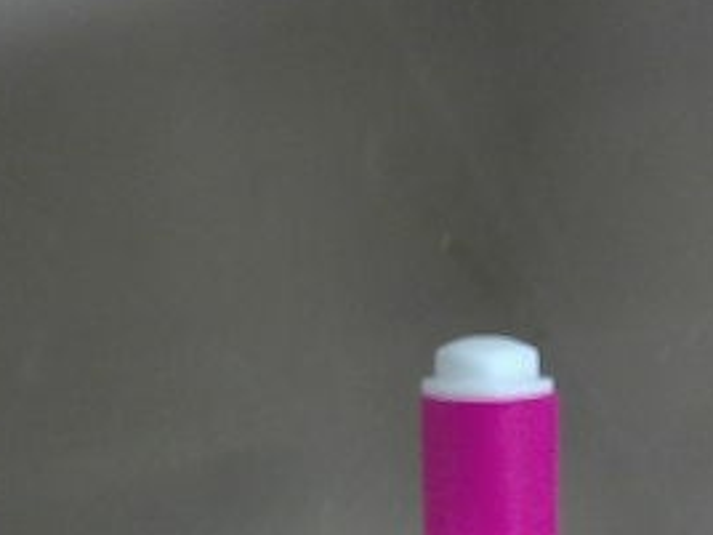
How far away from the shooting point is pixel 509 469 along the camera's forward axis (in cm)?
13.8

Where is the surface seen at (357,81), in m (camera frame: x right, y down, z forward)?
(0.000, -0.028, 0.191)

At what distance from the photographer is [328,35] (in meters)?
0.190

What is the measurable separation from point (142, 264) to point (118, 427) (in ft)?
0.091

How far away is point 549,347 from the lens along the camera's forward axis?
198 mm

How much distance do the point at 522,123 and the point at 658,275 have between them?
0.032 metres

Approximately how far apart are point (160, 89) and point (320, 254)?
3.4 centimetres

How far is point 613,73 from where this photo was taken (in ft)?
0.618

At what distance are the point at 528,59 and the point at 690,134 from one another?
0.088 feet

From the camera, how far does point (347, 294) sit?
0.649 ft

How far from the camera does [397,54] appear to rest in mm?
190

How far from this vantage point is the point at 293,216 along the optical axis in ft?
0.643

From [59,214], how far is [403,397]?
2.41 inches

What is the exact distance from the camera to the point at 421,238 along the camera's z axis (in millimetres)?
195

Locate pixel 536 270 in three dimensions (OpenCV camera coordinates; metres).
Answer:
(0.028, 0.000, 0.195)

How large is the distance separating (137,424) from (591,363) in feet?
0.246

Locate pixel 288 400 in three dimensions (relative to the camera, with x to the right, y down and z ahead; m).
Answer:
(-0.011, 0.022, 0.202)

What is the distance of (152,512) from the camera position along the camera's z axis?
0.208 m
